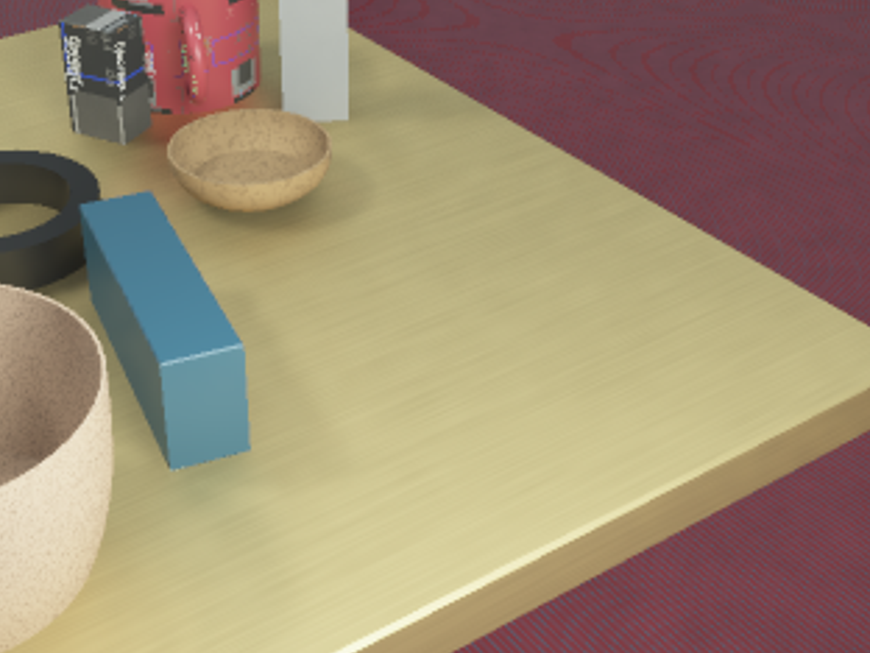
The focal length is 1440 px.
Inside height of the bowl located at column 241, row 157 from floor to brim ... 2.0 cm
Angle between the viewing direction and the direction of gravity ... 55 degrees
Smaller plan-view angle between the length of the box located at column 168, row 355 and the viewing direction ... 26 degrees
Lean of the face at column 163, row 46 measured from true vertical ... 1 degree
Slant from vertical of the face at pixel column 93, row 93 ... 0 degrees
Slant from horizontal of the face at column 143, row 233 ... 0 degrees
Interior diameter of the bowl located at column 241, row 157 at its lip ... 8.3 cm
